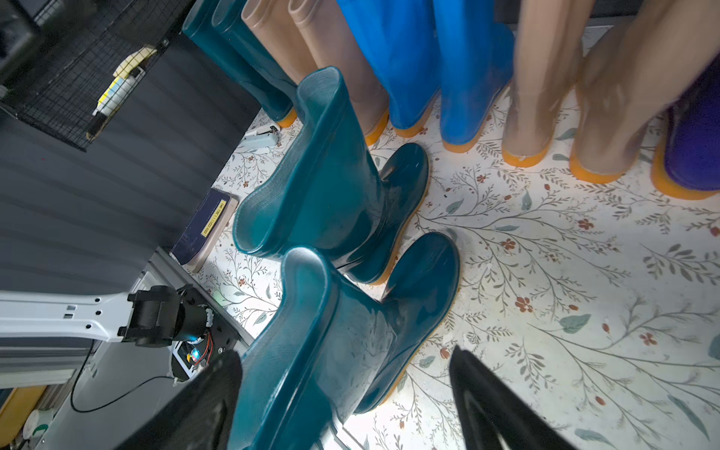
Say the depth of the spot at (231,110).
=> 73.4 cm.
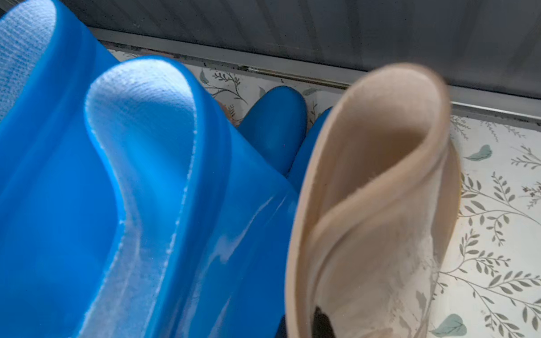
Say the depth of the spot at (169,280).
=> 8.1 cm.
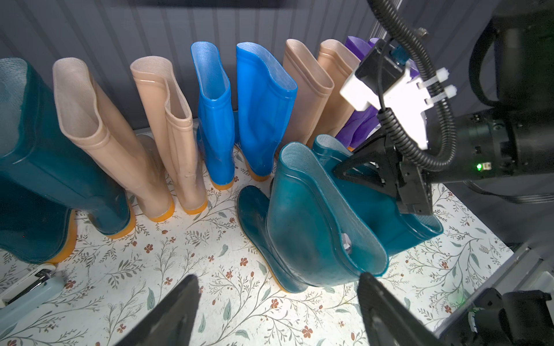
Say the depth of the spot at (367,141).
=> 22.6 cm.
